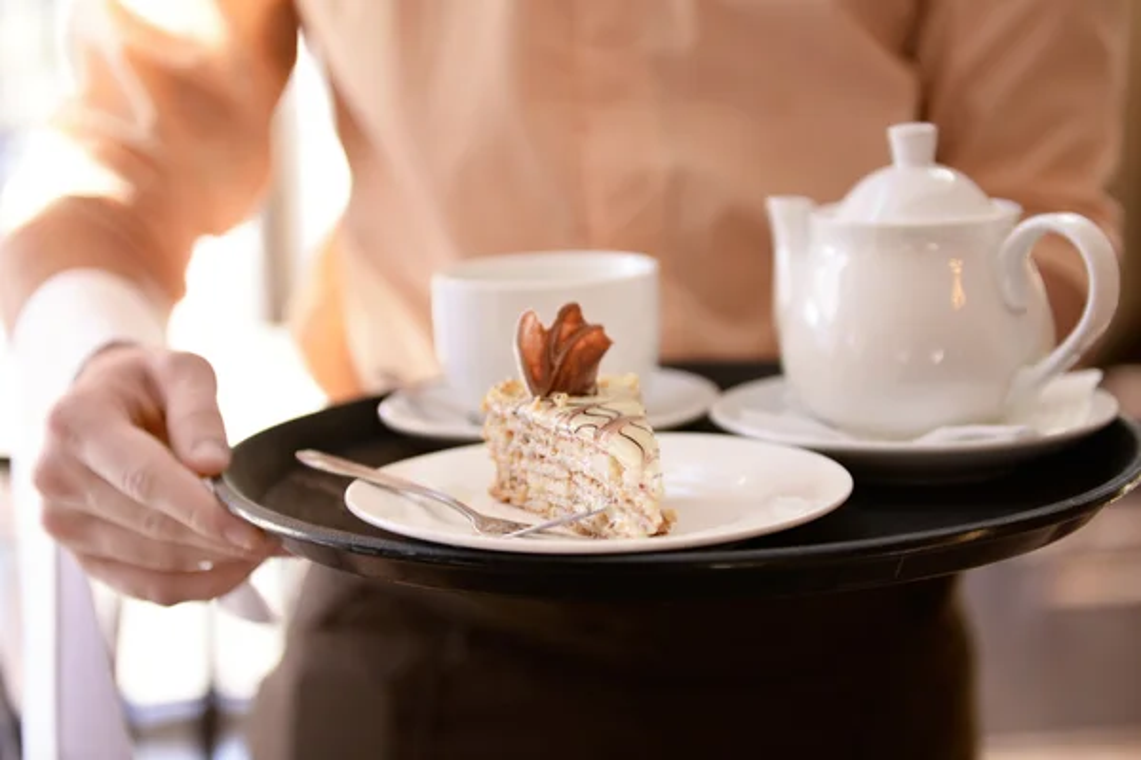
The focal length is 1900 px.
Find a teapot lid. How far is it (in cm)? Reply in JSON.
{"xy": [913, 185], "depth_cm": 82.4}
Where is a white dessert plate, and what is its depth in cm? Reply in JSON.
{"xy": [691, 487], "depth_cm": 78.1}
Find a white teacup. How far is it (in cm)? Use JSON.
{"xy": [544, 291], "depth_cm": 86.3}
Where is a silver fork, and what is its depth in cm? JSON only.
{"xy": [432, 494], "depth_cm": 75.9}
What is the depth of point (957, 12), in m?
1.019
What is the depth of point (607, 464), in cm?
75.2
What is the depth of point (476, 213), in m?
1.061
